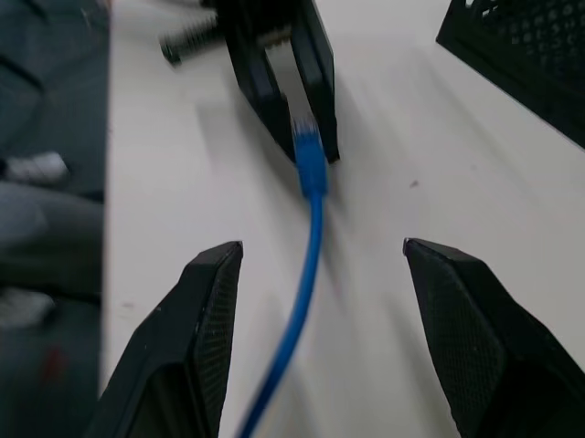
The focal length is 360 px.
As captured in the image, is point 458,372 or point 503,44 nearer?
point 458,372

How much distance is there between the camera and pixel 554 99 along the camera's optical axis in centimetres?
21.6

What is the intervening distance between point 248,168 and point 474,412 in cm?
17.2

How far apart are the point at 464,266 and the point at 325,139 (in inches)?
4.00

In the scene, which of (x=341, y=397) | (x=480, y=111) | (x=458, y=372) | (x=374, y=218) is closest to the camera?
(x=458, y=372)

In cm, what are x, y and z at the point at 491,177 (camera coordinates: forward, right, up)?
(20.5, 11.6, 2.4)

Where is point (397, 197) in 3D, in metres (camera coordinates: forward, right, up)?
(0.199, 0.060, 0.012)

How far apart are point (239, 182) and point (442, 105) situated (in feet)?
0.47

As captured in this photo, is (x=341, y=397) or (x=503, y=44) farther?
(x=503, y=44)

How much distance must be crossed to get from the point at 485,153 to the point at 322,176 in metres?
0.14

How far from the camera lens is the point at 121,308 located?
0.576 ft

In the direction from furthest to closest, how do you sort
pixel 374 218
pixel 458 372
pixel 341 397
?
pixel 374 218
pixel 341 397
pixel 458 372

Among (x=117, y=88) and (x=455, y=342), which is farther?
(x=117, y=88)

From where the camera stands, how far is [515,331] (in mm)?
62

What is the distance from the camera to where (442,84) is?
0.25 metres

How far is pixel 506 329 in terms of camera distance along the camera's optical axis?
0.06 m

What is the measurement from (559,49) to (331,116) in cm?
15.2

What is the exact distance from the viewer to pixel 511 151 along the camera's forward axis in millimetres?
215

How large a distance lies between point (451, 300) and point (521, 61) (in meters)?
0.22

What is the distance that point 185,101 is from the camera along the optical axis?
0.24m

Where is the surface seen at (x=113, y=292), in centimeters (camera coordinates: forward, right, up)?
(18.0, -8.8, -3.7)

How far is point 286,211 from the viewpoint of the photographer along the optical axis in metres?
0.20

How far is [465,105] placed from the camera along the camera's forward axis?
0.775ft
